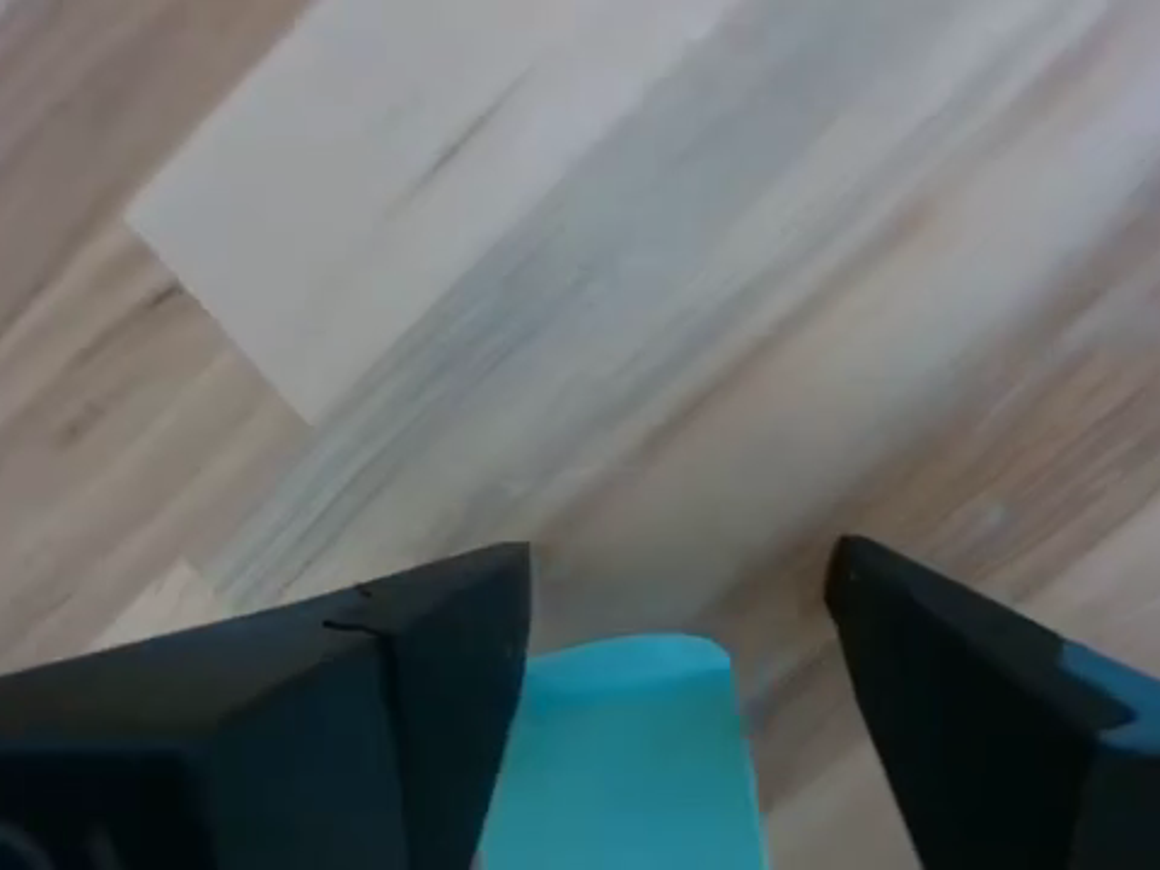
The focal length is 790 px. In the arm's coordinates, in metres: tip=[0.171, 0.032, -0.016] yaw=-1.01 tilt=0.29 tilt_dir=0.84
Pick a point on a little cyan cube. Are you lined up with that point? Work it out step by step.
Little cyan cube: at (629, 743)
Spot straight below the gripper: (684, 575)
Offset right in the picture ≈ -0.007 m
Offset up in the picture ≈ -0.023 m
Picture right, in the arm's axes = (cos(yaw), sin(yaw)) = (cos(-1.01), sin(-1.01)) = (0.532, -0.847)
Picture up, in the arm's axes = (-sin(yaw), cos(yaw)) = (0.847, 0.532)
Move = offset right × picture right + offset up × picture up = -0.007 × (0.532, -0.847) + (-0.023) × (0.847, 0.532) = (-0.023, -0.006) m
Target = tip + move = (0.171, 0.032) + (-0.023, -0.006) = (0.148, 0.026) m
Length of the move = √((-0.023)² + (-0.006)²) = 0.024 m
Lined up (within 0.02 m)? 0.024 ≥ 0.02, so no
